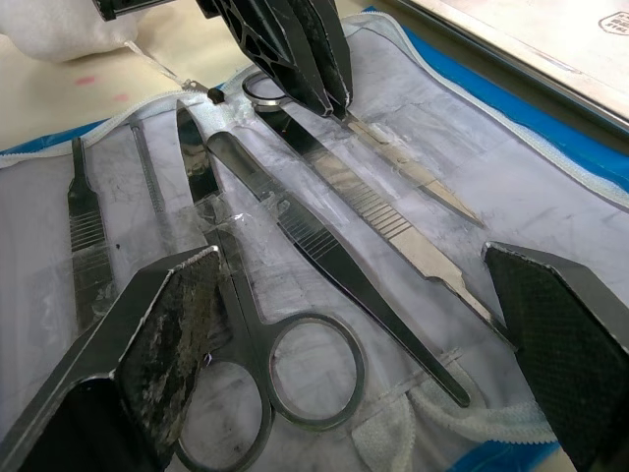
The z-distance from the camera to point (158, 95) is 6 inches.
The distance of point (174, 393) from point (69, 56) is about 7 inches.
Judging by eye, point (174, 393) is 3 inches from the camera.
